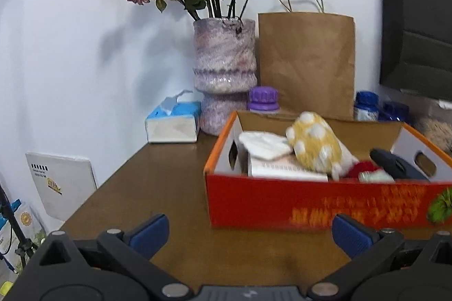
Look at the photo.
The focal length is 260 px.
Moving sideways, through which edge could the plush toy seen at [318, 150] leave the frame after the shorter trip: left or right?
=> Right.
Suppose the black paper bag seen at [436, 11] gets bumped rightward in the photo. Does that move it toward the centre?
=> No.
